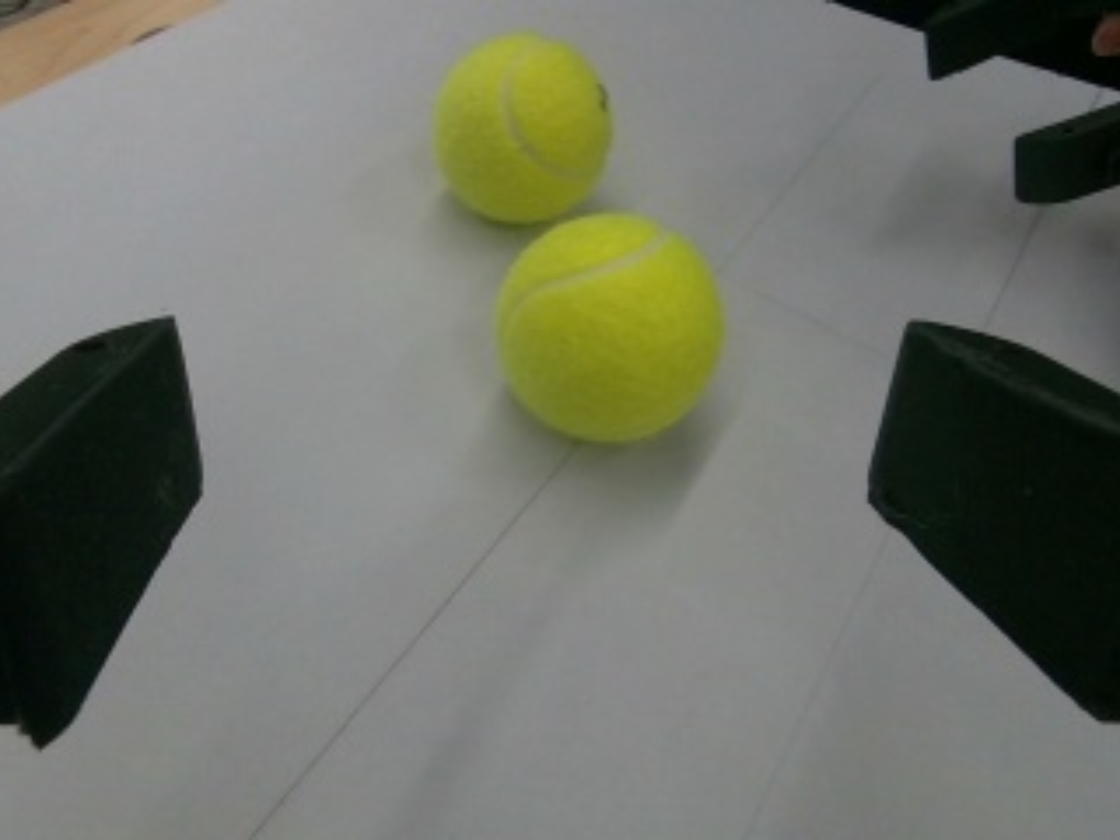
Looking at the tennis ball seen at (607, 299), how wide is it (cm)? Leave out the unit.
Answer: 6.2
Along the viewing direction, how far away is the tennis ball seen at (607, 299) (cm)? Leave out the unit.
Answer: 19.6
